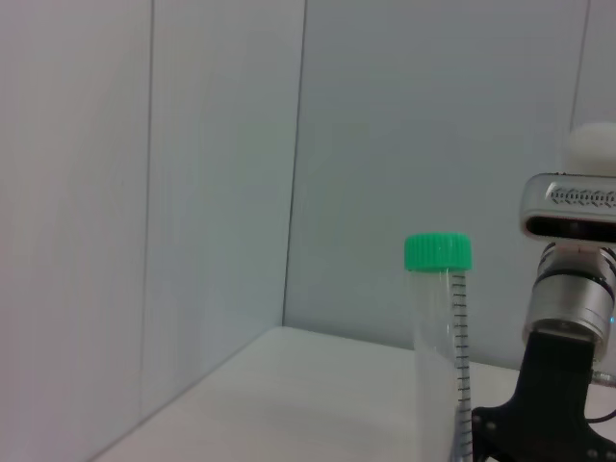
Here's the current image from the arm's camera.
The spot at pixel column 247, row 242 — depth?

789 mm.

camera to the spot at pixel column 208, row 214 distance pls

678 mm.

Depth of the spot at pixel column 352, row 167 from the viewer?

883 mm.

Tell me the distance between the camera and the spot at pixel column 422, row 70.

829 mm.

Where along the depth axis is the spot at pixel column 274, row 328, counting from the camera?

926 mm.

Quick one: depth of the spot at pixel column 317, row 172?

902 mm.

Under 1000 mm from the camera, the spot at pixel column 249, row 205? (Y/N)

Y.

